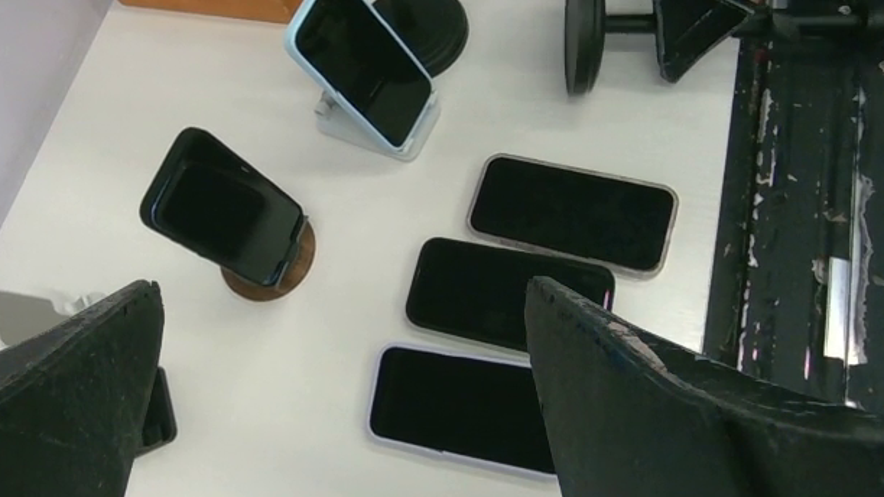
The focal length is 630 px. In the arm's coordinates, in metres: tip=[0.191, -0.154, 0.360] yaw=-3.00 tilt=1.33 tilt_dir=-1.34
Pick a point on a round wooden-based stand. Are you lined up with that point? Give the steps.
Round wooden-based stand: pixel (299, 272)
Where the gripper would land if lowered straight down: (519, 430)
Error right in the image ~ -0.172 m
Error up in the image ~ 0.140 m
Image right, in the arm's axes = (cos(yaw), sin(yaw)) = (cos(-3.00), sin(-3.00)) = (-0.990, -0.141)
Image up, in the arm's axes = (-sin(yaw), cos(yaw)) = (0.141, -0.990)
Move = error right * image right + error up * image up = -0.172 * (-0.990, -0.141) + 0.140 * (0.141, -0.990) = (0.190, -0.114) m
New position = tip + move = (0.191, -0.154) + (0.190, -0.114) = (0.381, -0.268) m
Distance to move = sqrt(0.190**2 + (-0.114)**2) = 0.222 m
Lined up (within 0.02 m)? 0.222 >= 0.02, so no
